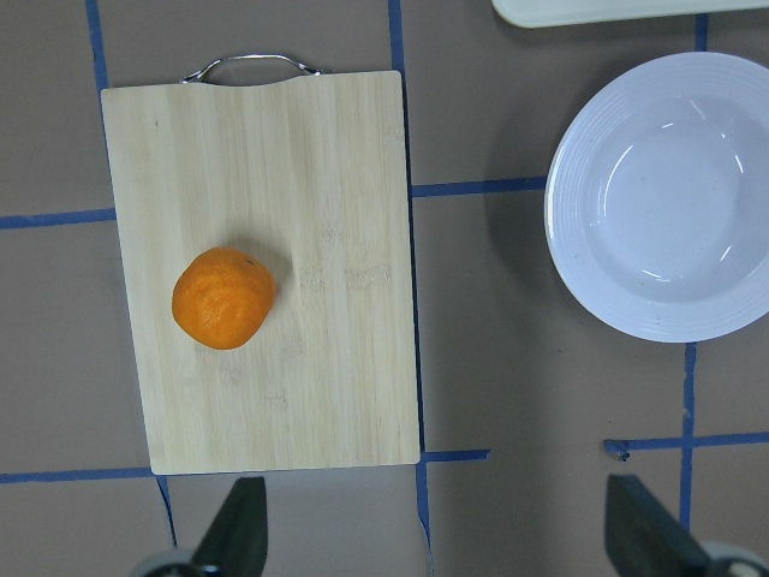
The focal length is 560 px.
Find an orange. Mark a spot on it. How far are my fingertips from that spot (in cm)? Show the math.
Where the fingertips would meet: pixel (430, 490), depth: about 16.0 cm
Orange: pixel (225, 299), depth: about 41.0 cm
Forward = object depth - fingertip depth = 41.0 - 16.0 = 25.0 cm
Right of the fingertips: about -13.3 cm
Down from the fingertips: about -4.9 cm
Total distance = sqrt(forward^2 + right^2 + down^2) = sqrt(25.0^2 + (-13.3)^2 + (-4.9)^2) = 28.7 cm
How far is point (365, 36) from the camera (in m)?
0.441
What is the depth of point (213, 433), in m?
0.492
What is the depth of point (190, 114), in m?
0.447
